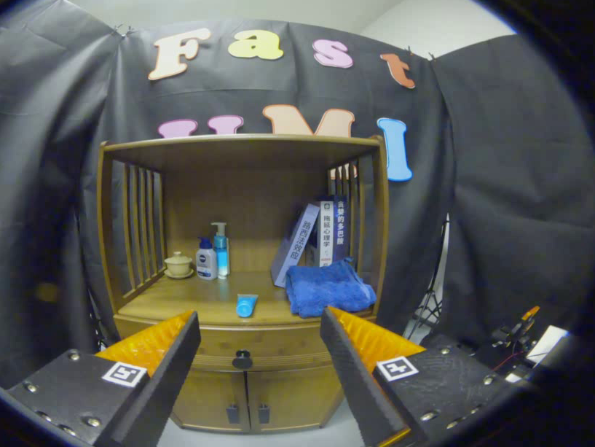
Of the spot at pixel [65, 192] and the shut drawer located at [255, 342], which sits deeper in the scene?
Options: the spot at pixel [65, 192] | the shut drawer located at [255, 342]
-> the spot at pixel [65, 192]
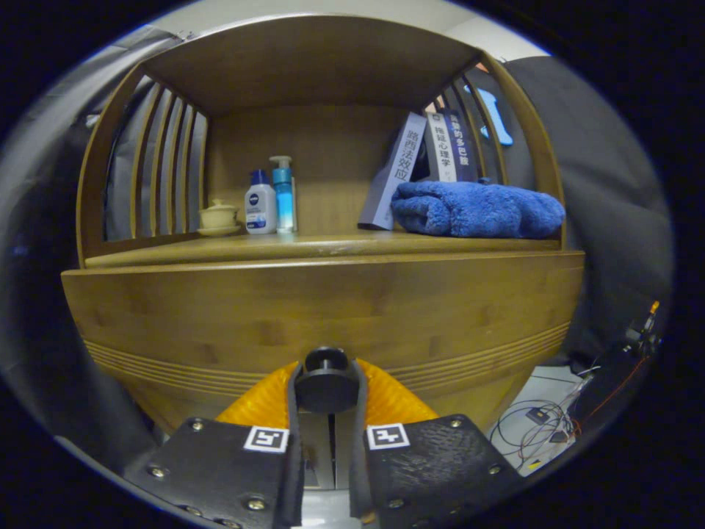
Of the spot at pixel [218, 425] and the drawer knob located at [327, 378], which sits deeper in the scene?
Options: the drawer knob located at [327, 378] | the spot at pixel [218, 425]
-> the drawer knob located at [327, 378]
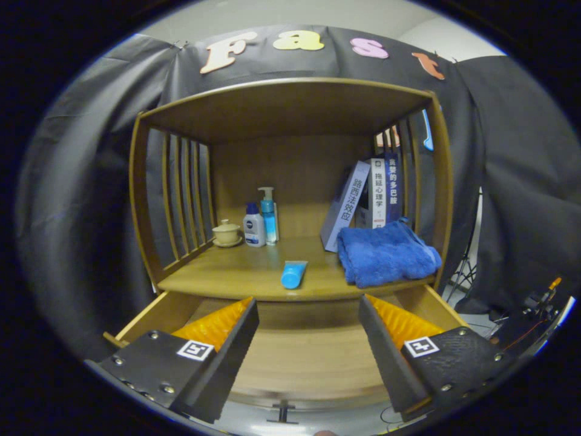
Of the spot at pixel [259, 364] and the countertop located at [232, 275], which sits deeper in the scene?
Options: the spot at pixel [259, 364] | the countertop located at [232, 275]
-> the countertop located at [232, 275]
